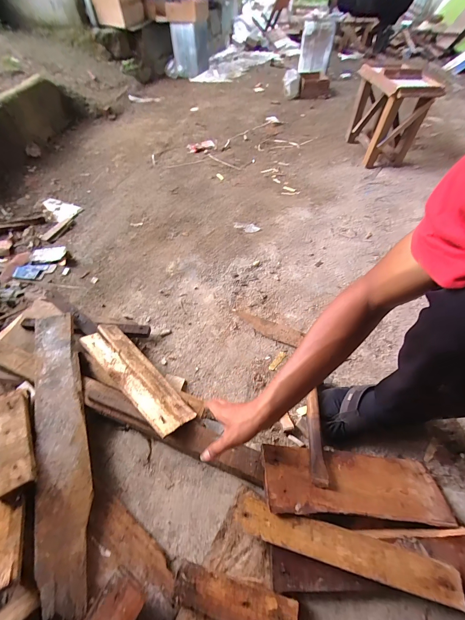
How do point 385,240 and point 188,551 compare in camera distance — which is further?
point 385,240

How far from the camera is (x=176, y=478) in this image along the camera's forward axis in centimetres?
48.6

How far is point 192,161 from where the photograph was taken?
1332 mm

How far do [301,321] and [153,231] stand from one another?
657 mm

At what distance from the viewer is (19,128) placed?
51.12 inches

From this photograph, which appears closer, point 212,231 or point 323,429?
point 323,429

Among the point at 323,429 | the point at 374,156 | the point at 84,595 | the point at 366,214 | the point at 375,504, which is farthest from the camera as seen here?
the point at 374,156

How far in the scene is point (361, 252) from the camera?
919 millimetres

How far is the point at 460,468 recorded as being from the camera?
1.701 feet

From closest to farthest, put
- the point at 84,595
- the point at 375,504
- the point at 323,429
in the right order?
the point at 84,595 < the point at 375,504 < the point at 323,429

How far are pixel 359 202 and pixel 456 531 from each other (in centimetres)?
107.9

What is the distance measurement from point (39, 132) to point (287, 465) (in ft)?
6.265

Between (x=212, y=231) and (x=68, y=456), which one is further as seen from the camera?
(x=212, y=231)

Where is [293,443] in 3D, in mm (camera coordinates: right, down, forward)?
(128, 280, 544)

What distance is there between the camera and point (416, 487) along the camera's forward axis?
1.493 feet

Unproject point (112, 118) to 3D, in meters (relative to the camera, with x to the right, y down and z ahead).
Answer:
(-0.744, -1.193, 1.616)

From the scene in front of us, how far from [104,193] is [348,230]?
105.5 centimetres

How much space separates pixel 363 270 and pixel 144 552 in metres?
0.897

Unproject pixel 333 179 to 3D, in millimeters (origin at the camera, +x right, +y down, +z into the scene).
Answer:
(470, -607, 1208)

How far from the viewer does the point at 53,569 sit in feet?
1.209

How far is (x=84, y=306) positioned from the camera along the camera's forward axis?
78.0cm

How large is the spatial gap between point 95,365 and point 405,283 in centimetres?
61.7

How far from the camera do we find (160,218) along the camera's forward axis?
41.49 inches
